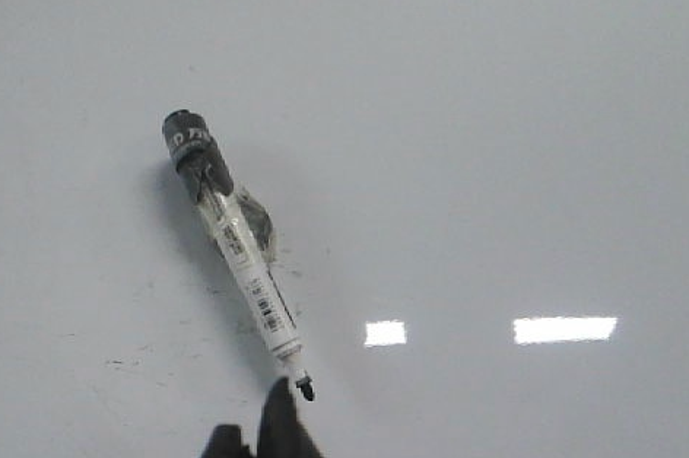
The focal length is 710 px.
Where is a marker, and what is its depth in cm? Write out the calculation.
Position in the image: (237, 220)
Endpoints: (179, 111), (301, 346)
Size in pixels = √((301 - 179)² + (346 - 111)²) = 265 px
True size ≈ 11.5 cm
Depth = focal length · true size / size in pixels = 710 · 11.5 / 265 = 30.8 cm
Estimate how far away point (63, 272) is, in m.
0.337
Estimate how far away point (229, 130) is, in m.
0.339
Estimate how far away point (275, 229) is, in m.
0.332
